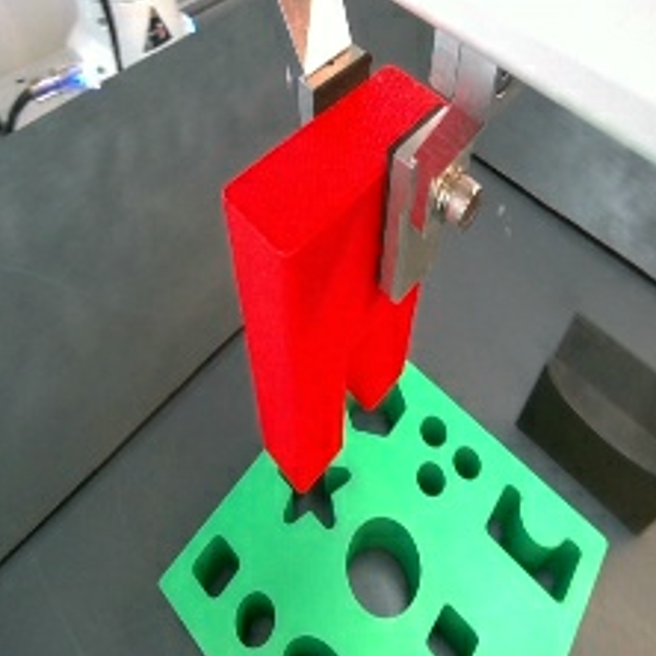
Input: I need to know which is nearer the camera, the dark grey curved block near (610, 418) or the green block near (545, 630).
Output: The green block.
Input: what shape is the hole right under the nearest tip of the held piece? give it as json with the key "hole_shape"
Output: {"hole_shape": "star"}
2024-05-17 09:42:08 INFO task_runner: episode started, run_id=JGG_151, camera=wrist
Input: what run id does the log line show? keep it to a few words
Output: JGG_151
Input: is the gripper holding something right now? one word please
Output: yes
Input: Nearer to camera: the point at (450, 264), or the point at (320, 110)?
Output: The point at (320, 110).
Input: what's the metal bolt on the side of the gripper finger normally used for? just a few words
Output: fastening parts together
